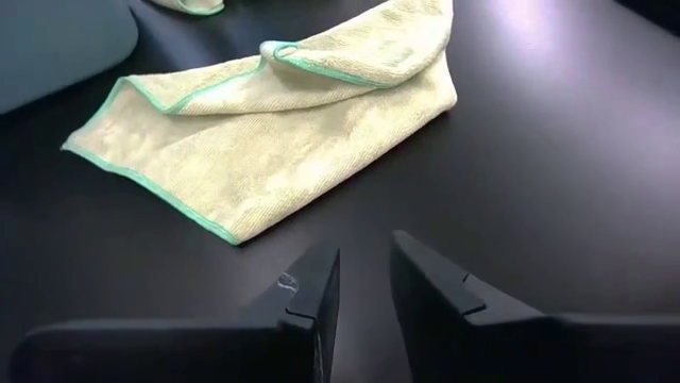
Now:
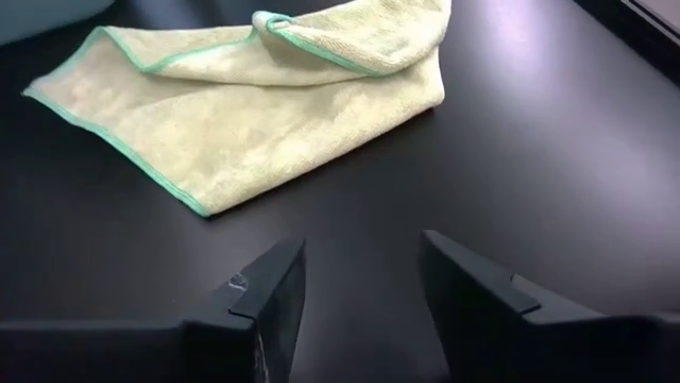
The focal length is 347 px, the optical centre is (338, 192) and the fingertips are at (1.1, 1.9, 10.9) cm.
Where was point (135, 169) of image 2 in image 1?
[167, 207]
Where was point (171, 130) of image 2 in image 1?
[196, 165]
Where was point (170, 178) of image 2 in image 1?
[200, 211]
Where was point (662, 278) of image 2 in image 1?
out of view
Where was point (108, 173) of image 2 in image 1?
[144, 213]
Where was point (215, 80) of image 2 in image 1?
[231, 112]
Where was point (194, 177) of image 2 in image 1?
[222, 207]
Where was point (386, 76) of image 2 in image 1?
[395, 86]
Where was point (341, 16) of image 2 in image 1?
[345, 34]
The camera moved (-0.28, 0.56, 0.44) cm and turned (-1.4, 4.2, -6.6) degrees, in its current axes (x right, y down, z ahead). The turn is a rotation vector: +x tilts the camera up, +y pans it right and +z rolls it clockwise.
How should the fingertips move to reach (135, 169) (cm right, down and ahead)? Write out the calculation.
Match in image 1: (167, 207)
Lens distortion: small
With the camera's turn undone = (167, 207) rotated by (1.4, -4.2, 6.6) degrees = (134, 177)
Disparity in y = 177 - 169 = 8 px, too small to triangulate
Depth by eye ~ 27.3 cm
Right of the camera ~ -16.2 cm
Down from the camera ~ -1.8 cm
Offset = (right, down, depth) - fingertips = (-16.2, -1.8, 27.3) - (1.1, 1.9, 10.9) = (-17.3, -3.7, 16.4) cm
If I closed now, would that point be between the fingertips? no
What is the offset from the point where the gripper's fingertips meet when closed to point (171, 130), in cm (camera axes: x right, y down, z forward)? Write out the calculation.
Match in image 1: (196, 165)
Lens distortion: small
With the camera's turn undone = (196, 165) rotated by (1.4, -4.2, 6.6) degrees = (170, 137)
Disparity in y = 137 - 130 = 7 px, too small to triangulate
Depth by eye ~ 27.8 cm
Right of the camera = (x - centre x) * depth / focal length = (171 - 338) * 27.8 / 347 = -13.4 cm
Down from the camera = (y - centre y) * depth / focal length = (130 - 192) * 27.8 / 347 = -5.0 cm
Offset = (right, down, depth) - fingertips = (-13.4, -5.0, 27.8) - (1.1, 1.9, 10.9) = (-14.5, -6.9, 16.9) cm
If I closed now, would that point be between the fingertips? no
